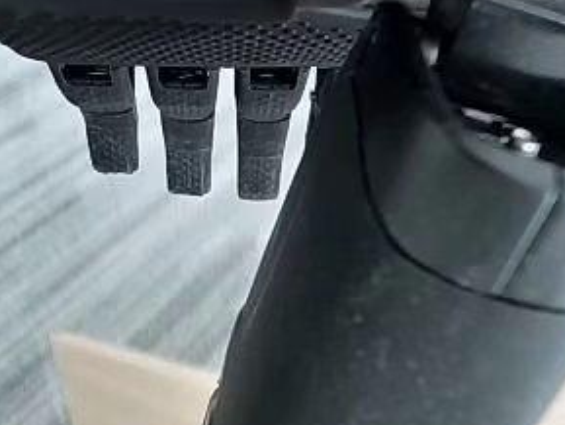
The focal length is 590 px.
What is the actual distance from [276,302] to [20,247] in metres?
0.644

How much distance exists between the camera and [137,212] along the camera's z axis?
0.757 m

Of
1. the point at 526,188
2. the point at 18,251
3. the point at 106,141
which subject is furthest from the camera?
the point at 18,251

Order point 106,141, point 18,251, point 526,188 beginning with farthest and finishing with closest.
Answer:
point 18,251, point 106,141, point 526,188

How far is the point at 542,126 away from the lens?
6.6cm

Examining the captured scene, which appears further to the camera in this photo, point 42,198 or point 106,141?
point 42,198

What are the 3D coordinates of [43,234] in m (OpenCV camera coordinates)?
(-0.275, 0.025, 0.666)

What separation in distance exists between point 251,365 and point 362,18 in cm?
4.9

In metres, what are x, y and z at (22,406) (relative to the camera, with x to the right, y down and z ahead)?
(-0.290, 0.214, 0.658)

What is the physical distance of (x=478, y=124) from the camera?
2.61 inches

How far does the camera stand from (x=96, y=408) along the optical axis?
2.154ft

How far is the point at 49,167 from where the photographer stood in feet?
2.192

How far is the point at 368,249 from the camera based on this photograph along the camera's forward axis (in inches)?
2.50

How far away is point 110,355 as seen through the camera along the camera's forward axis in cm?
60.5

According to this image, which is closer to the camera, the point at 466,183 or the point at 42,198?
the point at 466,183

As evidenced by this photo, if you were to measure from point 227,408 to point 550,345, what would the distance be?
40 millimetres

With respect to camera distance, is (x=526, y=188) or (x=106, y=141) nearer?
(x=526, y=188)

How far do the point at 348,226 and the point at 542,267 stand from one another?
1.9 cm

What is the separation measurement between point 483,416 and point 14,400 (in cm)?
68.6

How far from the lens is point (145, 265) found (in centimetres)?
76.8

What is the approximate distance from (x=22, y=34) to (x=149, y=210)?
0.702 m

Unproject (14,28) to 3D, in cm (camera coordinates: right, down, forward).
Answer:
(-3.8, -2.6, 7.9)

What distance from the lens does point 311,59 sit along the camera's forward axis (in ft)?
0.302
